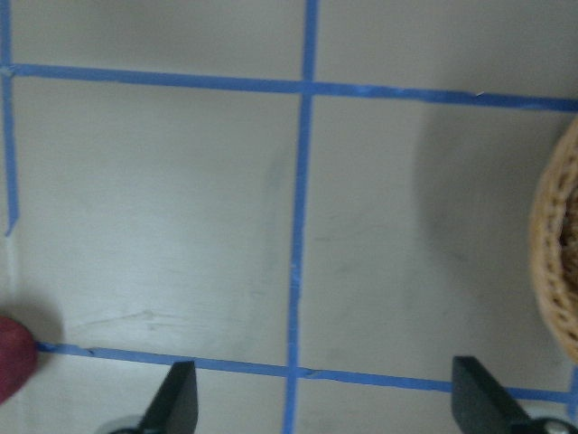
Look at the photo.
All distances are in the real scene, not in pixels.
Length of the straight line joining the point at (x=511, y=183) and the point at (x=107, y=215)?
12.8 inches.
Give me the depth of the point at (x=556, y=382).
13.9 inches.
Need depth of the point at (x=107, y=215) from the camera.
13.9 inches.
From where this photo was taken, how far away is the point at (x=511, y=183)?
12.8 inches.
